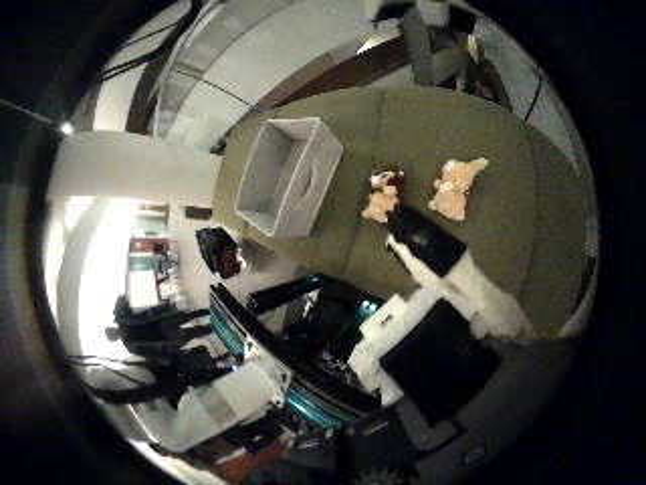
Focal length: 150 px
Point to a white rectangular container, then give the depth in mm. Write "n/a" for anything that's not in the picture.

[257, 186], 544 mm

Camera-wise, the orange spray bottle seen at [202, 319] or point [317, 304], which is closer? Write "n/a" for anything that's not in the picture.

n/a

